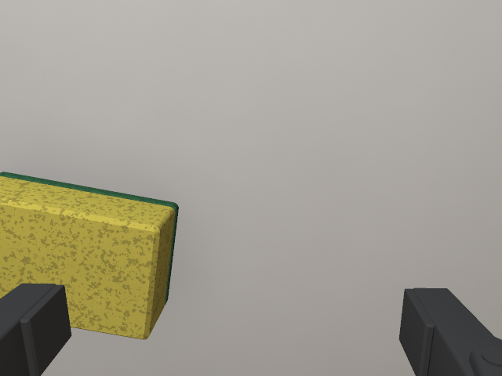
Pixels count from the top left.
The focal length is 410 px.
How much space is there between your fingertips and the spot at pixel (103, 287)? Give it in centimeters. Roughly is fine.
About 11 cm straight-line.
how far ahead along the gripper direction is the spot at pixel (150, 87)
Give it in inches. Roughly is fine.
Estimated 4 in.
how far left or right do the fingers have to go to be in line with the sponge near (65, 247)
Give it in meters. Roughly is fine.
Estimate: 0.08 m left.
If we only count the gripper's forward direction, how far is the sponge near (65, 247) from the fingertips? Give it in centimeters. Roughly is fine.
Still 8 cm.
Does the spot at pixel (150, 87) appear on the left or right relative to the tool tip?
That's left.
